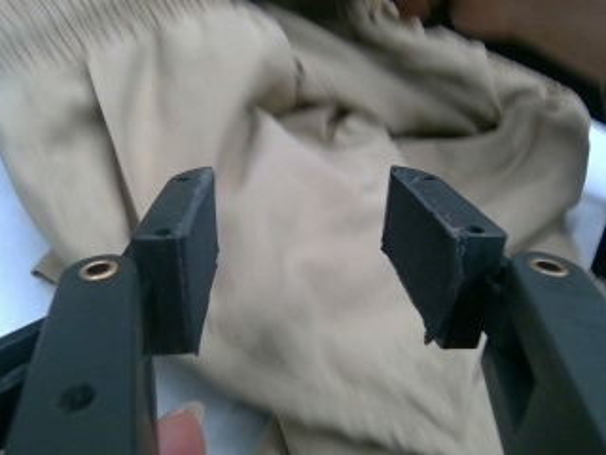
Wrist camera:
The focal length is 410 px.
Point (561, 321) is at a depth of 6.3 cm.
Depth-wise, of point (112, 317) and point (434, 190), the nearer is point (112, 317).
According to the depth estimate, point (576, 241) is 28.2 cm from the camera.
